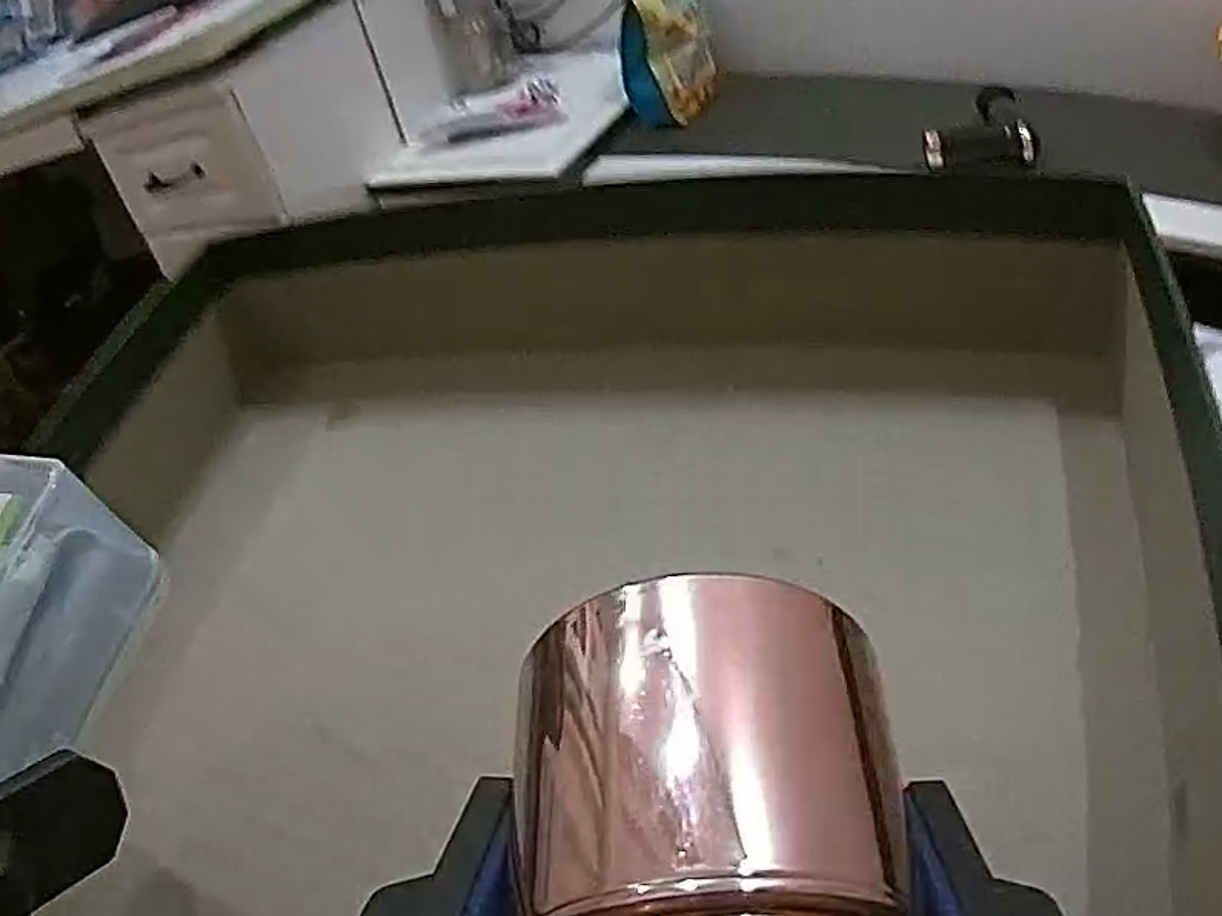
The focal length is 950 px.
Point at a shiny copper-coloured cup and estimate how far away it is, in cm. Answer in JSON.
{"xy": [710, 876], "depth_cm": 8.8}
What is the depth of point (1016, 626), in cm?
19.1
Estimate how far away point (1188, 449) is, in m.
0.159
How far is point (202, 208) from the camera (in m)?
1.012
